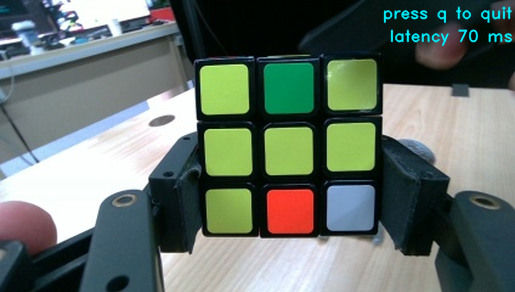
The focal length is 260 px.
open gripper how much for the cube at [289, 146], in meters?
It's about 0.059 m across.
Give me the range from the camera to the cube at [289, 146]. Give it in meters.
That's 0.085 m.
